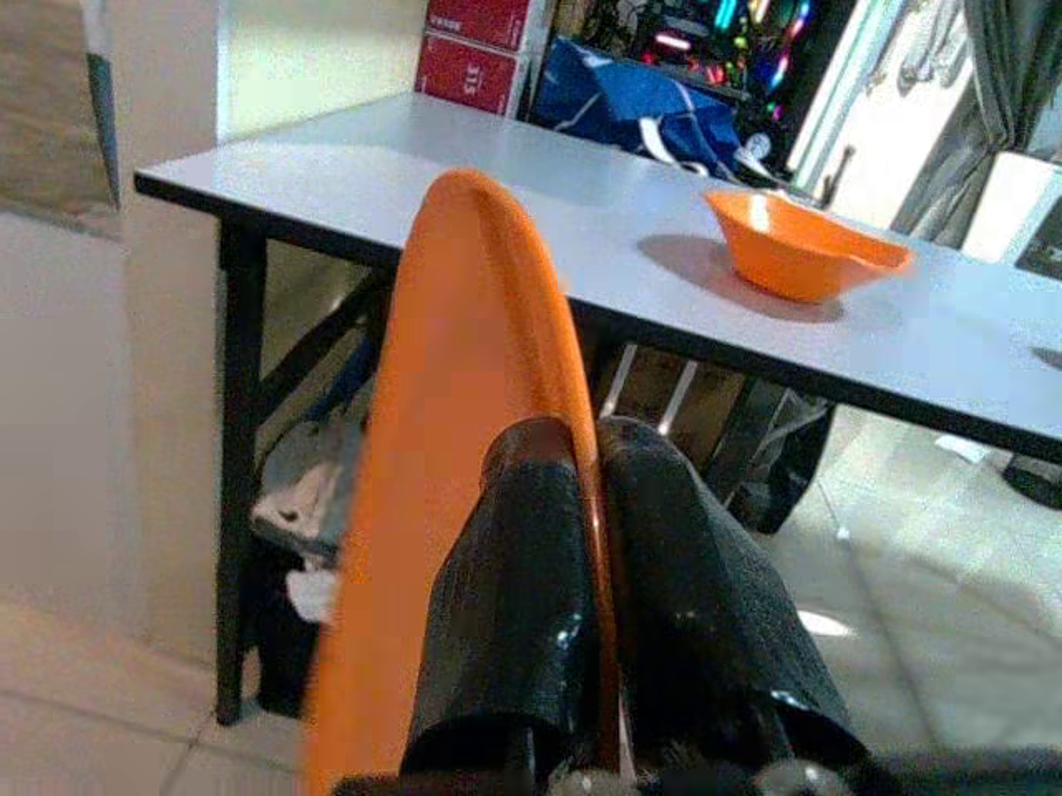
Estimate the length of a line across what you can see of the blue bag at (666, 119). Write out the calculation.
Actual size ≈ 37.1 cm
Edge pixels: (541, 78), (739, 144)
Apparent size = √((739 − 541)² + (144 − 78)²) = 209 px
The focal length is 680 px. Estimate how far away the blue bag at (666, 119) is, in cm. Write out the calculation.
Distance = focal length × actual size / apparent size = 680 × 37.1 / 209 = 120.7 cm
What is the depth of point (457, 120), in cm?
92.2
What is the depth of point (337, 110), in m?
0.791
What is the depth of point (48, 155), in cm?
58.7
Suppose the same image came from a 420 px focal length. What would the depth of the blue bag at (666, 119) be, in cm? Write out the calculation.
Distance = focal length × actual size / apparent size = 420 × 37.1 / 209 = 74.6 cm
